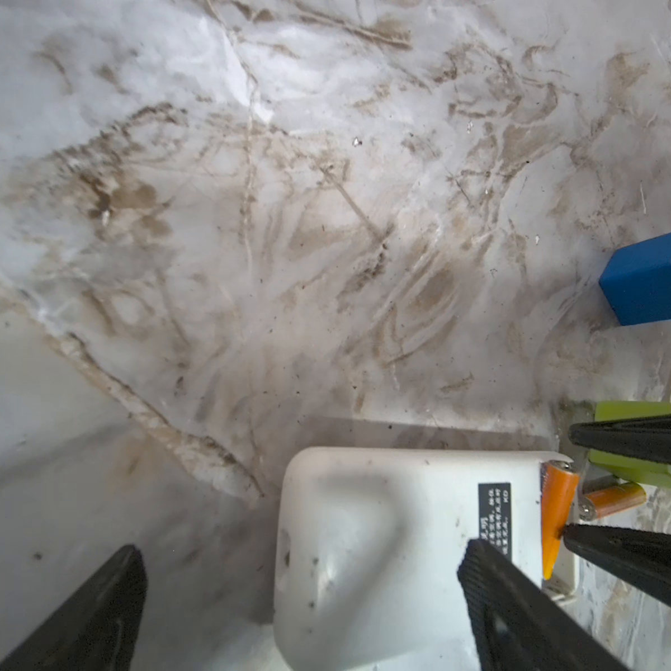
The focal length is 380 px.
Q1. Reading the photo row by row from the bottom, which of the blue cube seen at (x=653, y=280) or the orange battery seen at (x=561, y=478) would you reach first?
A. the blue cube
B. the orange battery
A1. B

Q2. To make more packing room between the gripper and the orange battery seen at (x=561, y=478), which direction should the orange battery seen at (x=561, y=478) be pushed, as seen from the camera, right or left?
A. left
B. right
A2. B

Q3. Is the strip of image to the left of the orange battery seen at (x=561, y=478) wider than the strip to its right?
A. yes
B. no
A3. A

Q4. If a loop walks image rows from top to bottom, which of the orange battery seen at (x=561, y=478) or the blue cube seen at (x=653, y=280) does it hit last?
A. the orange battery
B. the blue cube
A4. A

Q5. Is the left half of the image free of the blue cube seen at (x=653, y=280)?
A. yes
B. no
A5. A

